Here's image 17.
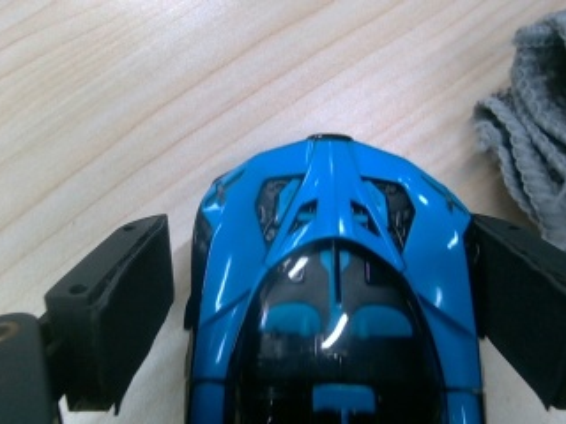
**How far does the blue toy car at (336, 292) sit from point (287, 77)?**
8.2 centimeters

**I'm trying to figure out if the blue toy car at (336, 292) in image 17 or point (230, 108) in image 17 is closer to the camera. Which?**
the blue toy car at (336, 292) in image 17

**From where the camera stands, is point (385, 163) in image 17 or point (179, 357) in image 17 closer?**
point (385, 163) in image 17

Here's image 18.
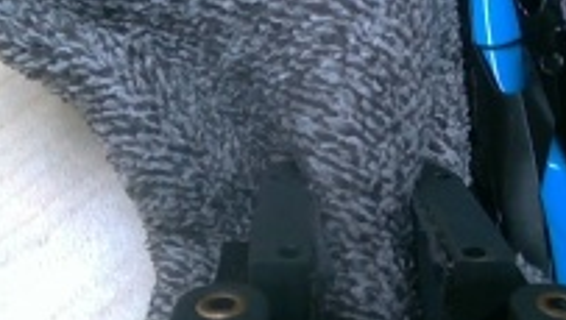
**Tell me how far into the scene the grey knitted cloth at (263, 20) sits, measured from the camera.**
8.8 centimeters

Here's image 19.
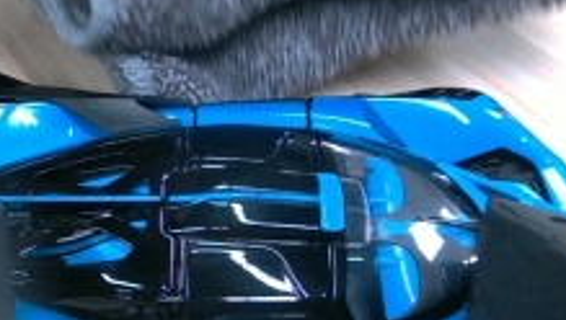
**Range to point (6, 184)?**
10.4 centimeters

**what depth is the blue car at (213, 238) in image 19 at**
9.5 centimeters

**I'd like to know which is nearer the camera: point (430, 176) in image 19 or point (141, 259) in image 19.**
point (141, 259) in image 19

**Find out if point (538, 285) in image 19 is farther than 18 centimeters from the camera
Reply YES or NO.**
NO

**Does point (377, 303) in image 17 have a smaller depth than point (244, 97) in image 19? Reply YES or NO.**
YES

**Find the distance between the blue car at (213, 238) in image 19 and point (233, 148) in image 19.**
2.0 centimeters

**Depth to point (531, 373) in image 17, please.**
6.9 centimeters

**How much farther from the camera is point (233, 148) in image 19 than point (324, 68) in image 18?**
2.2 centimeters

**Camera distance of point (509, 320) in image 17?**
7.4 centimeters

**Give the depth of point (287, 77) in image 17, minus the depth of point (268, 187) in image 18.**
4.2 centimeters

